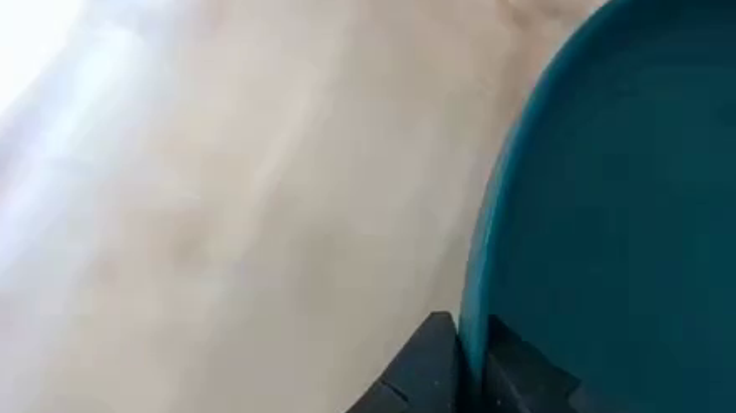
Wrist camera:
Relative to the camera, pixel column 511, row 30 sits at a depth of 20.4 centimeters.
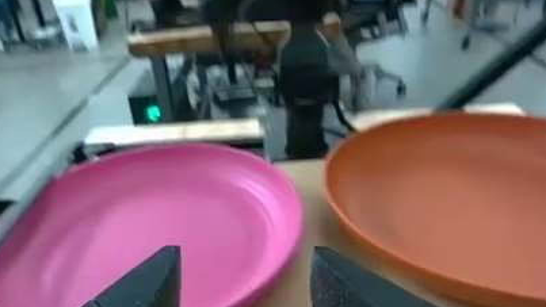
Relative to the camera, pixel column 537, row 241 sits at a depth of 25.5 centimeters.
